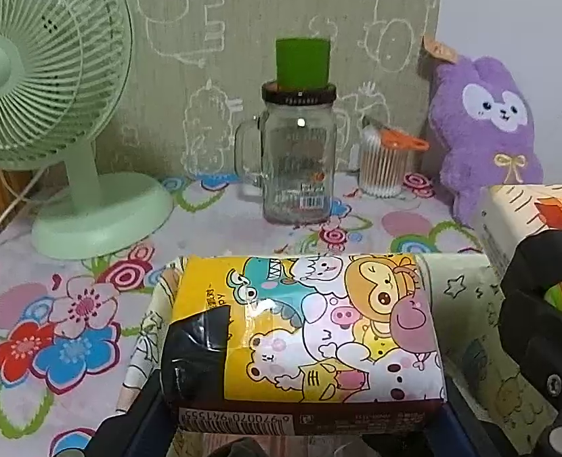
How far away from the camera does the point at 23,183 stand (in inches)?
19.73

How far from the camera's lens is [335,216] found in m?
0.444

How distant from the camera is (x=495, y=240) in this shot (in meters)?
0.116

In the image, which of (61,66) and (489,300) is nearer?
(489,300)

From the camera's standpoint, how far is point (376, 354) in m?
0.100

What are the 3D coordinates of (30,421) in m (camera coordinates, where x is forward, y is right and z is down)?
(0.225, -0.174, 0.126)

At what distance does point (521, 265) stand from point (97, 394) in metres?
0.262

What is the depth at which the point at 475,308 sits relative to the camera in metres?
0.225

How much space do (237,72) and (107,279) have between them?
0.287 m

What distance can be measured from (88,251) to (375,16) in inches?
16.44

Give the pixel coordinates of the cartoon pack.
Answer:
[305, 336]

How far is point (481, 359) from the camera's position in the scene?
218 millimetres

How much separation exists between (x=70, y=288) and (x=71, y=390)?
0.122m

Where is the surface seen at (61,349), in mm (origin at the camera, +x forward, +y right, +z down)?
(282, -172, 90)

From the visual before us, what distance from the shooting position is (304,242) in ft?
1.328

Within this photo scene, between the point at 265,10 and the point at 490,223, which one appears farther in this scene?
the point at 265,10

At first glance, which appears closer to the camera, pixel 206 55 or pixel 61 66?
pixel 61 66

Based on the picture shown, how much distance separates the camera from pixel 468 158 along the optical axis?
1.372 ft
